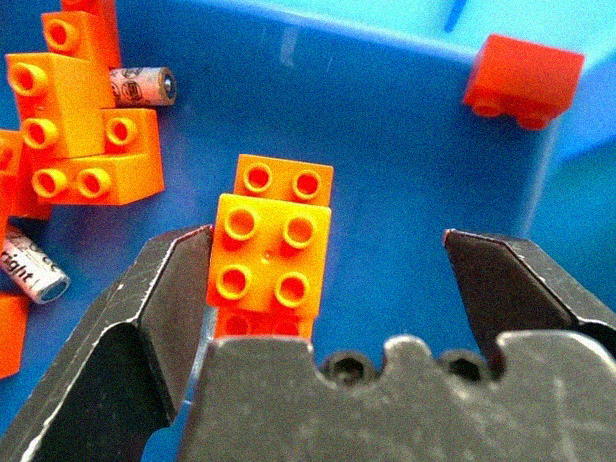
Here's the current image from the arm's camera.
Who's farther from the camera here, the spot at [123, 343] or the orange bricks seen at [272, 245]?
orange bricks seen at [272, 245]

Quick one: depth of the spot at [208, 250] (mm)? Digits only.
105

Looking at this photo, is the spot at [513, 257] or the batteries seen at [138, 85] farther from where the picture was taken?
batteries seen at [138, 85]

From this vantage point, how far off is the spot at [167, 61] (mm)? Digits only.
156

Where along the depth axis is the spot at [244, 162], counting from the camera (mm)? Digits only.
115

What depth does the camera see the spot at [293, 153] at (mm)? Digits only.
149

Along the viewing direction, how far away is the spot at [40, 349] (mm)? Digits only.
154

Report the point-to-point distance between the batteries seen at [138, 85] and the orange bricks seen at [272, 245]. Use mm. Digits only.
87

